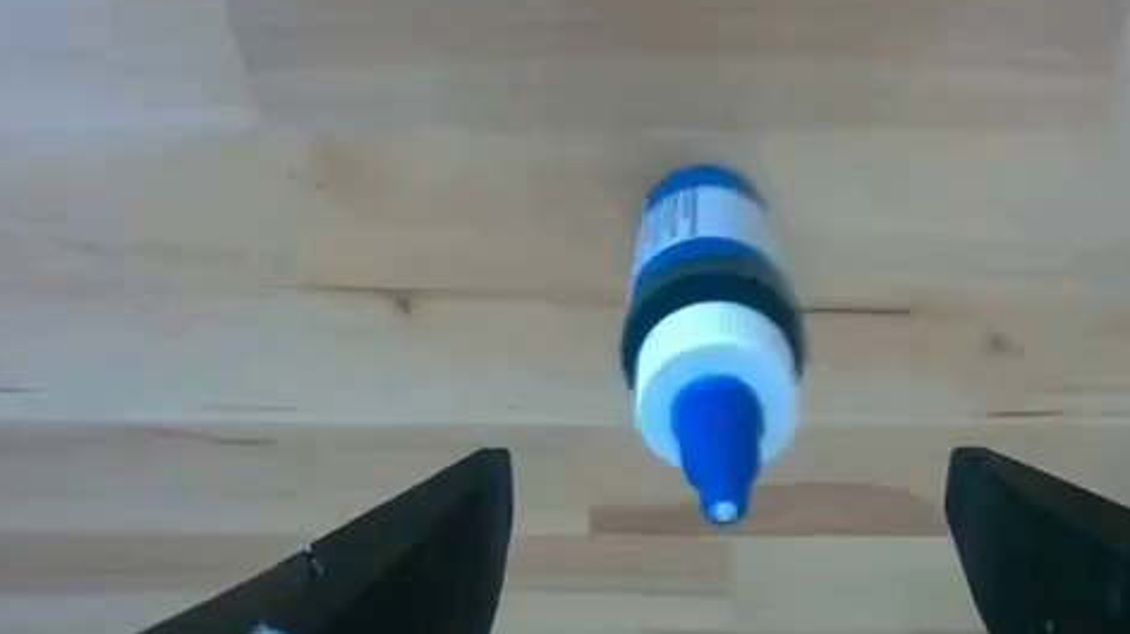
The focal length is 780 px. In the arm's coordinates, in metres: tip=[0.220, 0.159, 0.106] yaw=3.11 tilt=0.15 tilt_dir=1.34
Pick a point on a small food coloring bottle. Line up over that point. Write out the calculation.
Small food coloring bottle: at (717, 362)
Spot straight below the gripper: (743, 373)
Error right in the picture ≈ -0.004 m
Error up in the picture ≈ 0.002 m
Picture right, in the arm's axes = (cos(yaw), sin(yaw)) = (cos(3.11), sin(3.11)) = (-1.000, 0.032)
Picture up, in the arm's axes = (-sin(yaw), cos(yaw)) = (-0.032, -1.000)
Move = error right × picture right + error up × picture up = -0.004 × (-1.000, 0.032) + 0.002 × (-0.032, -1.000) = (0.004, -0.002) m
Target = tip + move = (0.220, 0.159) + (0.004, -0.002) = (0.224, 0.157) m
Length of the move = √(0.004² + (-0.002)²) = 0.004 m
Lined up before moving (within 0.02 m)? 0.004 < 0.02, so yes
